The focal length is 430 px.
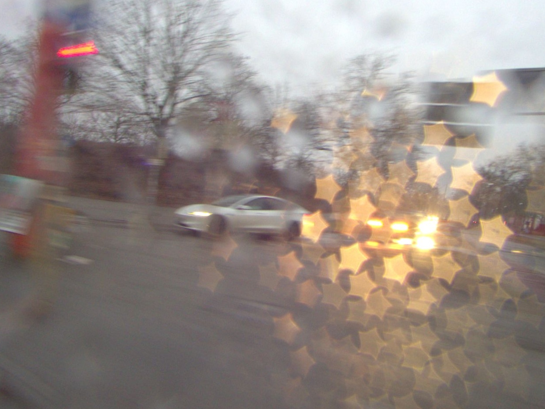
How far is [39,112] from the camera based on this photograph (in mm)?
7111

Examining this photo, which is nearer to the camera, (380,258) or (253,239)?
(380,258)

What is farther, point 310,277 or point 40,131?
point 310,277

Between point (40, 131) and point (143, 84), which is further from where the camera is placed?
point (143, 84)

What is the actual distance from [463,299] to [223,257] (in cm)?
506

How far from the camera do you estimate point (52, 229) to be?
478 centimetres

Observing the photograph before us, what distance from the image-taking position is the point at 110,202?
22.0 m

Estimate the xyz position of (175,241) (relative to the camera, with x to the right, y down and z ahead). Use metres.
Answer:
(-2.47, 0.91, 11.23)

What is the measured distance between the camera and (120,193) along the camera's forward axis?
75.3 feet

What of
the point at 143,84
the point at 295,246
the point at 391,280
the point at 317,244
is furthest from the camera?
the point at 143,84

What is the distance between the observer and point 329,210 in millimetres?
53179

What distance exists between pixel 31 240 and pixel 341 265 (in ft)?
21.0

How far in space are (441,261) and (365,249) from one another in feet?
7.84

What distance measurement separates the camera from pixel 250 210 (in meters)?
14.0

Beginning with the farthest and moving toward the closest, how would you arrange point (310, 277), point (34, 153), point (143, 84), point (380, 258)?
point (143, 84), point (380, 258), point (310, 277), point (34, 153)

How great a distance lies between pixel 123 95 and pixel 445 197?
21.2 meters

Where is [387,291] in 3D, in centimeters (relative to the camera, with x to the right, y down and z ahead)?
(214, 156, 791)

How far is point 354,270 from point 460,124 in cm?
622

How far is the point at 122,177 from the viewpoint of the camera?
2511 cm

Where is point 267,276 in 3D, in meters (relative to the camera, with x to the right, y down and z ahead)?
(-0.08, 1.32, 8.24)

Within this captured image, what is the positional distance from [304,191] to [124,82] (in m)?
26.1

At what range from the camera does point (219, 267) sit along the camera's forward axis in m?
8.54

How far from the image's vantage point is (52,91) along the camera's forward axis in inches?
284
